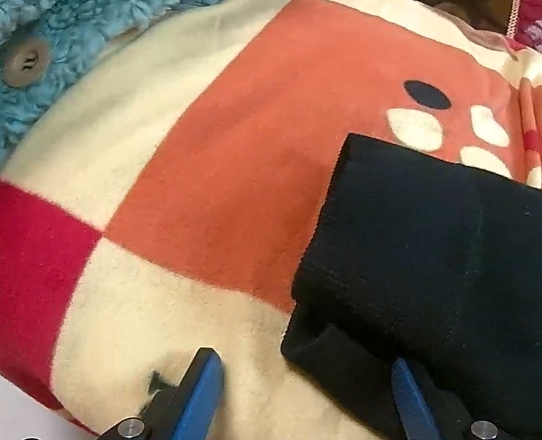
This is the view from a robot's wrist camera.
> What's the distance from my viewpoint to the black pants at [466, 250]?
about 10.9 cm
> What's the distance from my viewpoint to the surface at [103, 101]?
about 16.5 cm
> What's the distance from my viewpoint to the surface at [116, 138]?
about 15.7 cm
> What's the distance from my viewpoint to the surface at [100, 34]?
about 15.9 cm
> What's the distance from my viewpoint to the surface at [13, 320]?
about 11.5 cm
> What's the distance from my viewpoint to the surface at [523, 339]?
about 10.2 cm
